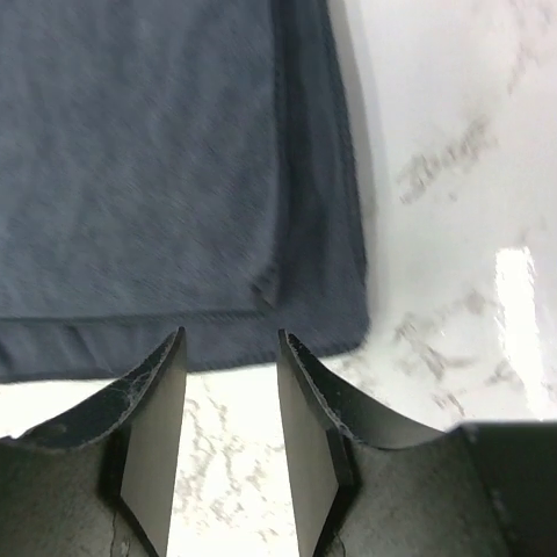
**Robot, how far forward along the approach axis is the navy towel located at (x=125, y=171) from your fingertips?**
109 millimetres

**Would you say the navy towel located at (x=125, y=171) is left or right of the gripper?**
Left

